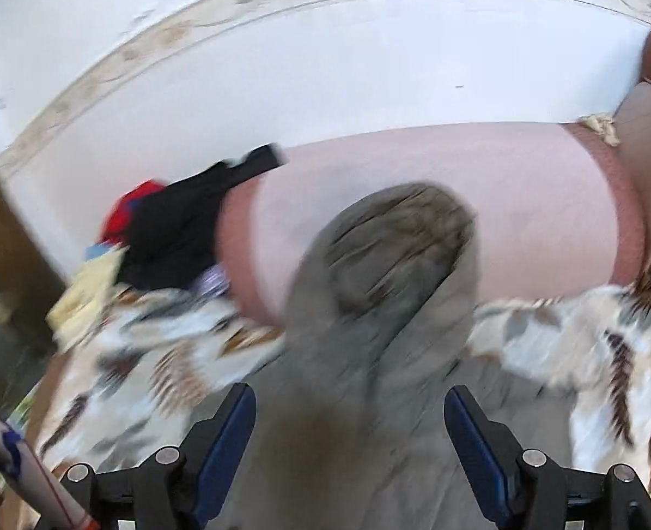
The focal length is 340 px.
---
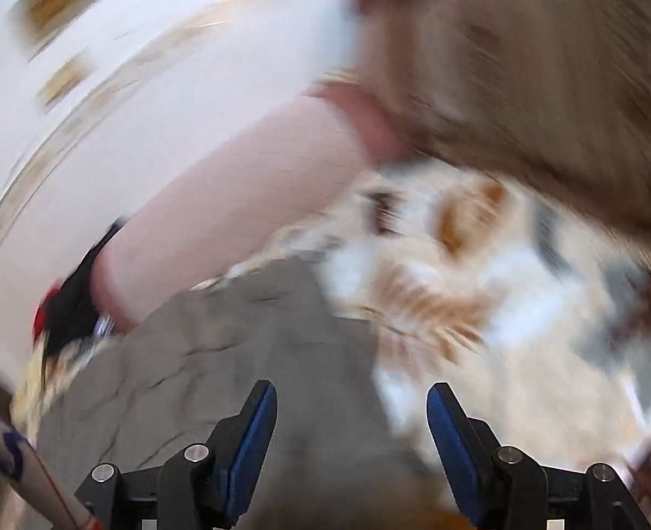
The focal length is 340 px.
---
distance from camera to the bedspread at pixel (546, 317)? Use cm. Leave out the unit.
22.8

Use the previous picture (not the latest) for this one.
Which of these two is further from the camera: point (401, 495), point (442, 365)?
point (442, 365)

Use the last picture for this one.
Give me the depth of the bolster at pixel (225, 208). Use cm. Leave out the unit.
63.6

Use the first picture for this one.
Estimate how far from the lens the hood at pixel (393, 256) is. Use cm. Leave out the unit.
43.8

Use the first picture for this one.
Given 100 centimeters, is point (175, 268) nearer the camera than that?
yes

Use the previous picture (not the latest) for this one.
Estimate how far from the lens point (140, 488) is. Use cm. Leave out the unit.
5.9

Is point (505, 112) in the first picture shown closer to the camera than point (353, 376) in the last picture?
no

